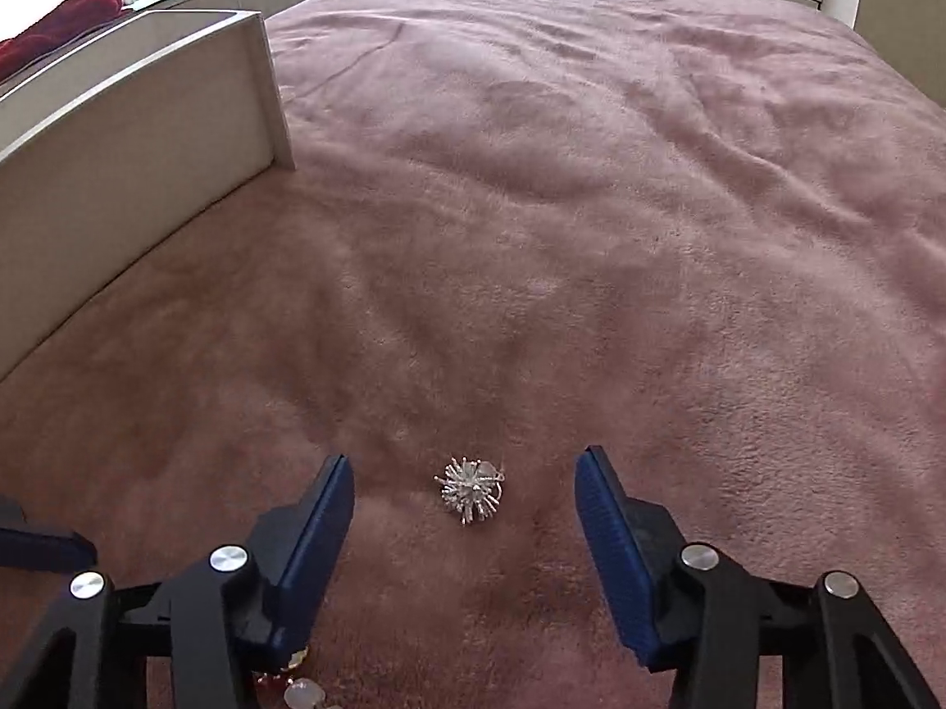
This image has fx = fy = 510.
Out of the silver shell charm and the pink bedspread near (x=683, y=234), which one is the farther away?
the pink bedspread
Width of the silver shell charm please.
roughly 1.8 cm
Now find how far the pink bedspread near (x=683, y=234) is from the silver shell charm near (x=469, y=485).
roughly 14.3 cm
